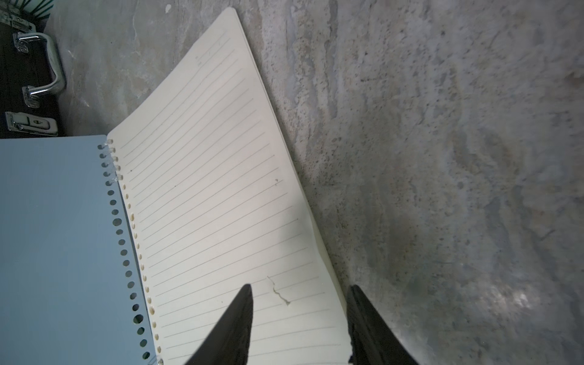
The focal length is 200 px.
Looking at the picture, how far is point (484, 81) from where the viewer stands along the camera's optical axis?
9.2 cm

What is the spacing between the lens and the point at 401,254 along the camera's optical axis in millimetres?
104

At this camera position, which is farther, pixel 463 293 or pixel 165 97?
pixel 165 97

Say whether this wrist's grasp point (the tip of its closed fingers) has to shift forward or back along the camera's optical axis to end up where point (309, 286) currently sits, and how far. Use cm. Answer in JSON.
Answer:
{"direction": "forward", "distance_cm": 2.9}

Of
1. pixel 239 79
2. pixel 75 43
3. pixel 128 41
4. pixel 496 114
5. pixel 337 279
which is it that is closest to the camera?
pixel 496 114

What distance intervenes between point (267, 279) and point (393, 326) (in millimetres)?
76

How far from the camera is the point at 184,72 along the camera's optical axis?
0.179 metres

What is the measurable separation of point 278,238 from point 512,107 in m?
0.131

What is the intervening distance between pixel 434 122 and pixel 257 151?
0.339ft

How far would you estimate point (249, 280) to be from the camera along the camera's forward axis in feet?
0.470

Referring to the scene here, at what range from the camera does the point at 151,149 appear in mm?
196

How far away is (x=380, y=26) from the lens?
0.111m

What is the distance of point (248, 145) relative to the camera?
14.6 centimetres

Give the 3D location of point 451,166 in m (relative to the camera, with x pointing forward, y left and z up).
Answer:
(0.096, -0.072, 0.006)

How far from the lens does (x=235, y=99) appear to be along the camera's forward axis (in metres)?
0.153

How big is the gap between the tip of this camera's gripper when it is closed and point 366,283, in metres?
0.040

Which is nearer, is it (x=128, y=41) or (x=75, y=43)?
(x=128, y=41)

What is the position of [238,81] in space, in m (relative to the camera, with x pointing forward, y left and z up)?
(0.152, 0.043, 0.069)

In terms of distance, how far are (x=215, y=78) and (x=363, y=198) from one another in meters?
0.141

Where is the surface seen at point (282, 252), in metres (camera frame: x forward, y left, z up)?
(0.133, 0.009, -0.043)

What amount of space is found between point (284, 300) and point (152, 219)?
0.483 feet

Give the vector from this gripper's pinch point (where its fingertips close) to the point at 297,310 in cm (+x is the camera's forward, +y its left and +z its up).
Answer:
(3.2, 0.0, -2.5)

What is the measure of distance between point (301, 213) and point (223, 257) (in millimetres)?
72

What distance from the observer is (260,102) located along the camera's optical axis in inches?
5.64

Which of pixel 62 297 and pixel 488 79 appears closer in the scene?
pixel 488 79

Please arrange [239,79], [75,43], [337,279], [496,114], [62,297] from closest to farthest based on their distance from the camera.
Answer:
1. [496,114]
2. [337,279]
3. [239,79]
4. [62,297]
5. [75,43]

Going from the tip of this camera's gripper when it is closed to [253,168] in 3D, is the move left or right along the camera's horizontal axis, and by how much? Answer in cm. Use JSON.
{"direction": "left", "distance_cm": 3.1}
